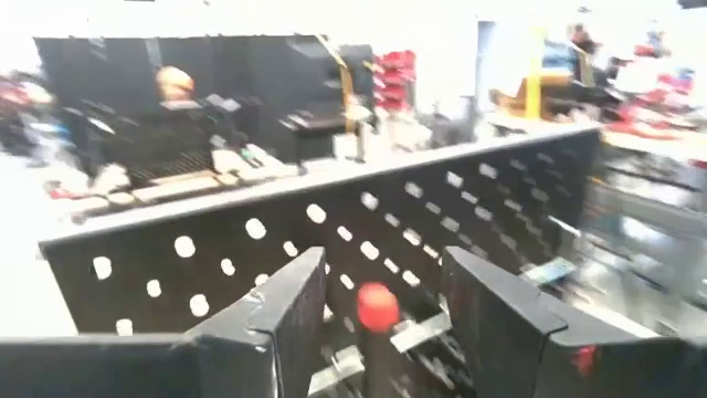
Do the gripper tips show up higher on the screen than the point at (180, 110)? No.
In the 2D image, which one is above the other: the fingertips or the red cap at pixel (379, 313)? In the 2D image, the fingertips are above the red cap at pixel (379, 313).
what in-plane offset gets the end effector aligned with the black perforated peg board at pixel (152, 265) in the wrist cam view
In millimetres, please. Adjust 80 mm to the left and 7 mm down.
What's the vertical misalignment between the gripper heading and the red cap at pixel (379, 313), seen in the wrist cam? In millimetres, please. Moving 31 mm down aligns it.
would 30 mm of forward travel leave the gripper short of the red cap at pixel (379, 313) No.
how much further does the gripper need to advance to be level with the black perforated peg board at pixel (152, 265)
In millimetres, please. 11 mm or so.
